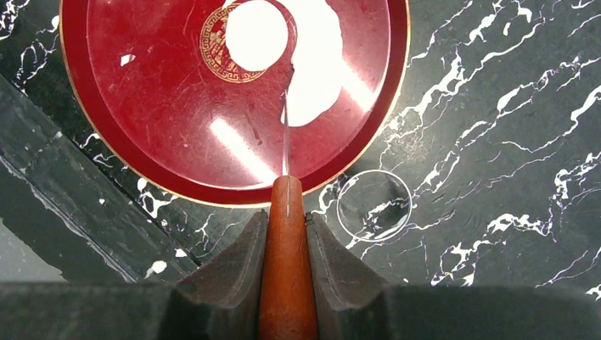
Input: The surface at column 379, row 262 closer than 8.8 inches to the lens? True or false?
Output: False
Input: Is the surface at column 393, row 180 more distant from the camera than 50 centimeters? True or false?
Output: False
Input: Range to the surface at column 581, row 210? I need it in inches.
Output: Around 15 inches
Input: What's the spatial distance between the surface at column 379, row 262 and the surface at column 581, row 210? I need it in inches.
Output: Around 8 inches
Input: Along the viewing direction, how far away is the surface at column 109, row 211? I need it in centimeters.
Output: Around 38 centimeters
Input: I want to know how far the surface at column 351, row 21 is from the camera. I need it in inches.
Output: Around 13 inches
